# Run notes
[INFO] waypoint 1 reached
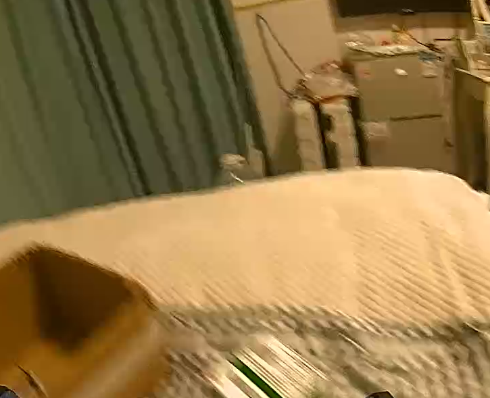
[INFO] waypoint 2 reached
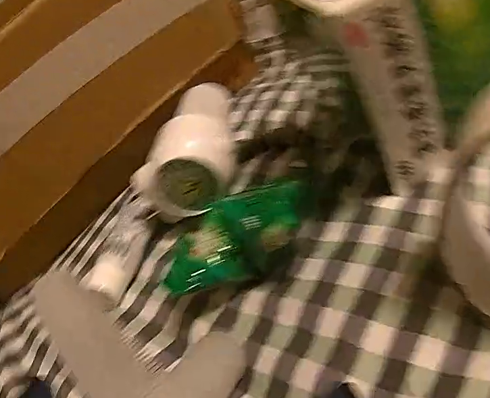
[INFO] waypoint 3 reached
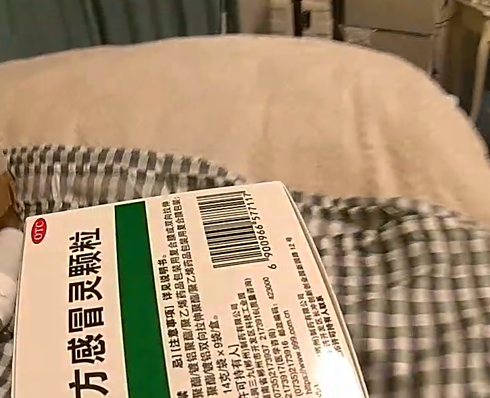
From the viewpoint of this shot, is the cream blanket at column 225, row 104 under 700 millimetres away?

Yes

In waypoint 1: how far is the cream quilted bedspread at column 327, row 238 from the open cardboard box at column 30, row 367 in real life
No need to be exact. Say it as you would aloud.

Four hundred fifty-seven millimetres

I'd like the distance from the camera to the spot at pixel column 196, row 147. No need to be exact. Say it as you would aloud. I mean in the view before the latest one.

One hundred ninety-two millimetres

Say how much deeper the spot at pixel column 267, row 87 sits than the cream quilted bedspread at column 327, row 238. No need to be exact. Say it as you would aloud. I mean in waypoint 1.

One thousand six hundred sixty-seven millimetres

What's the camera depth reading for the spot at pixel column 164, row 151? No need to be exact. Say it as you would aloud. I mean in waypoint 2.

One hundred ninety-six millimetres

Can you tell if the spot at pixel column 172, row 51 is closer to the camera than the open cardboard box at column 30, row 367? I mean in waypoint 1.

No

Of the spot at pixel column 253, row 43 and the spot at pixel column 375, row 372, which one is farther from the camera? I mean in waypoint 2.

The spot at pixel column 253, row 43

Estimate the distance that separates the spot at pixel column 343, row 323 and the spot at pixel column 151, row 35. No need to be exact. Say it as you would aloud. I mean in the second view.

Two hundred one millimetres

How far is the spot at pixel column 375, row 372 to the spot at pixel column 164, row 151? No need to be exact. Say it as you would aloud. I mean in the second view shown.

One hundred thirty-five millimetres

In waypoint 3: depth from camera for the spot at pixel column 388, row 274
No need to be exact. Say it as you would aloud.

Two hundred ninety-nine millimetres

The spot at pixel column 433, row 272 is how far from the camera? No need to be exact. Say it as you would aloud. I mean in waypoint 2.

One hundred thirty-three millimetres

